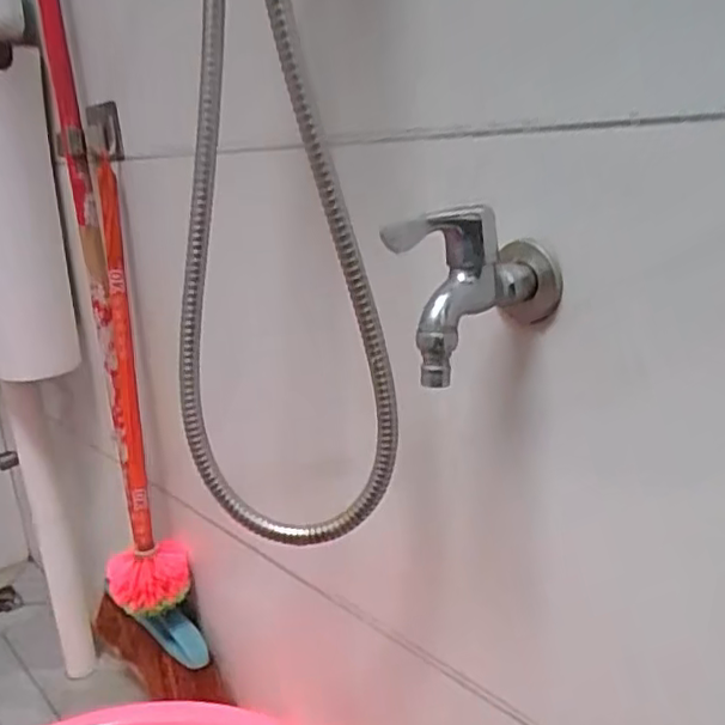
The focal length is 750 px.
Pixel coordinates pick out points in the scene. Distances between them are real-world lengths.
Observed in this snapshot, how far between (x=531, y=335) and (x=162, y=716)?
2.179 ft

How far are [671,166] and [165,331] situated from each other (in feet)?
2.609

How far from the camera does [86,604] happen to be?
4.009 feet

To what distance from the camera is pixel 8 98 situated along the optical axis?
88.8 centimetres

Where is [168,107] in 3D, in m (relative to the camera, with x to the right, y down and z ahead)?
(-0.175, -0.230, 0.673)

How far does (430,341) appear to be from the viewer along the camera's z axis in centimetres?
38.3

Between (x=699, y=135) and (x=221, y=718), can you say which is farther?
(x=221, y=718)

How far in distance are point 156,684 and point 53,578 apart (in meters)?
0.387

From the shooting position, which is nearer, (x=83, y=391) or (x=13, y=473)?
(x=83, y=391)

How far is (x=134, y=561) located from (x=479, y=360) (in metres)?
0.573

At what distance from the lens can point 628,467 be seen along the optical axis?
43.8cm

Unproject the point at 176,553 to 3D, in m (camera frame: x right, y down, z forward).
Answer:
(-0.224, 0.230, 0.899)

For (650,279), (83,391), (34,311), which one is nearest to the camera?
(650,279)

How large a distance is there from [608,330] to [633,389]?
0.035m

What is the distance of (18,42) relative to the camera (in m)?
0.842

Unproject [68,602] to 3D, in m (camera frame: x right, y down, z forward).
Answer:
(-0.485, 0.396, 1.232)

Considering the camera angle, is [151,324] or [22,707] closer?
[151,324]

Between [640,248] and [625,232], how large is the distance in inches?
0.48

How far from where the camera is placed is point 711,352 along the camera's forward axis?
0.372 meters

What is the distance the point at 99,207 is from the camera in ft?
2.597

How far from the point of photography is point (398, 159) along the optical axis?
514mm

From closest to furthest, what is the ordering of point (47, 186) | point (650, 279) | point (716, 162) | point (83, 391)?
point (716, 162), point (650, 279), point (47, 186), point (83, 391)

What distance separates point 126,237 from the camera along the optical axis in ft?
2.781
